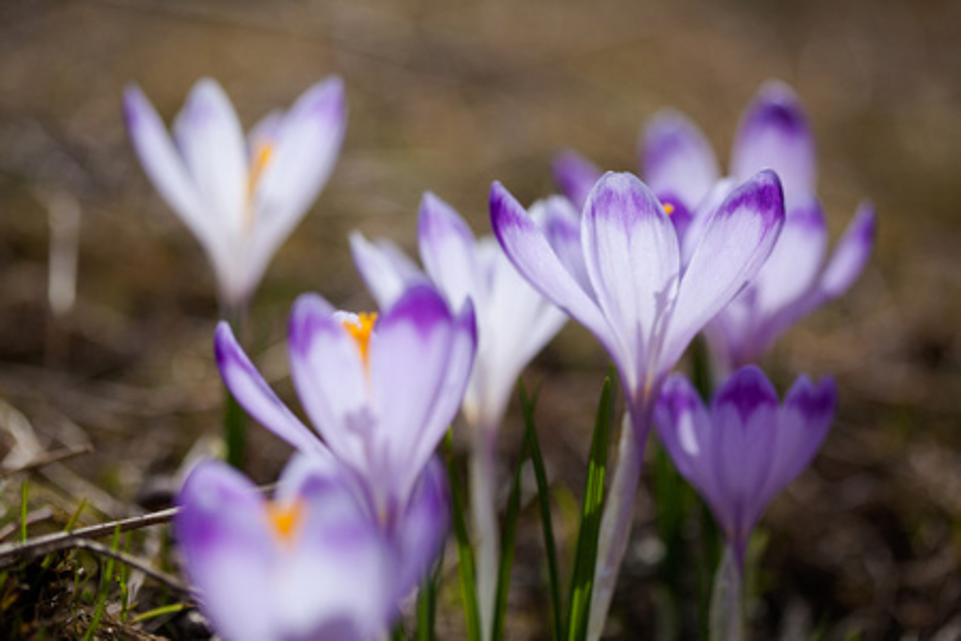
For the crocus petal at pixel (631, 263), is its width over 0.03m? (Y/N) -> N.
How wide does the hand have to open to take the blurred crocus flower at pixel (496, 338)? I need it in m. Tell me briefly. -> It's about 0.036m across.
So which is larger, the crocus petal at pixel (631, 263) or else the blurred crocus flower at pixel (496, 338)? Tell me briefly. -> The blurred crocus flower is larger.
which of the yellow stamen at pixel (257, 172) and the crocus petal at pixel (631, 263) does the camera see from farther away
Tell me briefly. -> I'd go with the yellow stamen.
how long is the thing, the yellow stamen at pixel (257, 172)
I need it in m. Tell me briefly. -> It measures roughly 0.020m.
